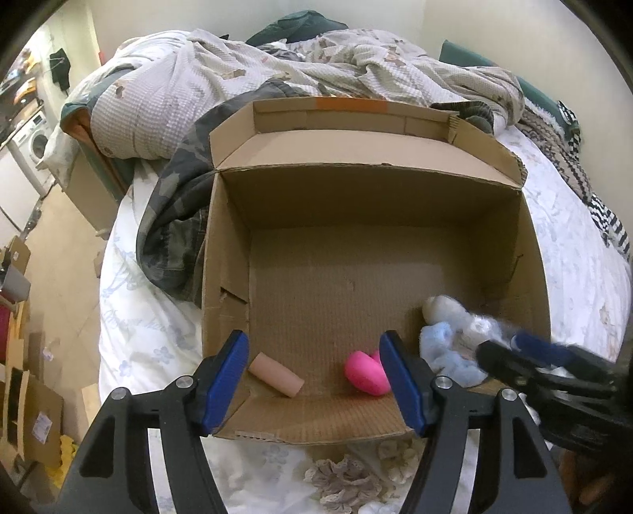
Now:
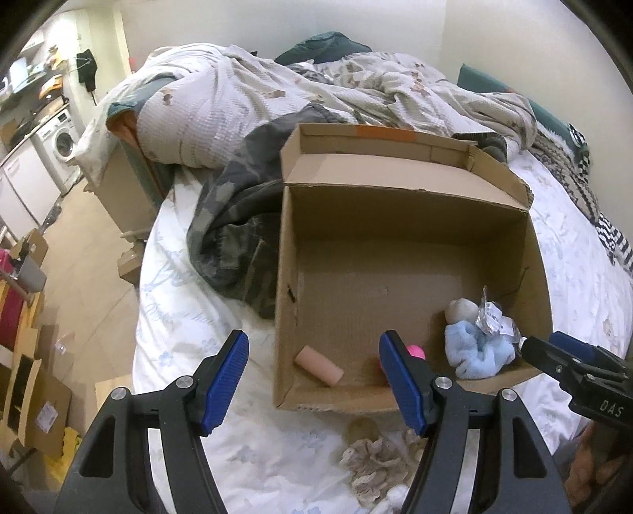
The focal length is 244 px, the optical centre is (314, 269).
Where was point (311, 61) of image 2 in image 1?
[283, 41]
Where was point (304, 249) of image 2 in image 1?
[256, 242]
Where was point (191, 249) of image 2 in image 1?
[136, 251]
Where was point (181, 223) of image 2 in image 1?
[137, 220]
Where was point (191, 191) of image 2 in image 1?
[148, 185]
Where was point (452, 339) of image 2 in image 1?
[427, 345]
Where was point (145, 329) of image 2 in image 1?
[105, 337]
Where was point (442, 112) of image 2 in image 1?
[419, 82]
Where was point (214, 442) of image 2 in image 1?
hidden
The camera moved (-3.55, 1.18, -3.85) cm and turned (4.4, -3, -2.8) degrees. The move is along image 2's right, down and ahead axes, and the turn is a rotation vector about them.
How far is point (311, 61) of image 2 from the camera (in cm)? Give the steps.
In image 1: (283, 41)
Lens distortion: too large to triangulate
Estimated depth ≈ 89.9 cm
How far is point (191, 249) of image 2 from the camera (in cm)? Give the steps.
In image 1: (136, 251)
Lens distortion: too large to triangulate
Estimated depth ≈ 26.8 cm
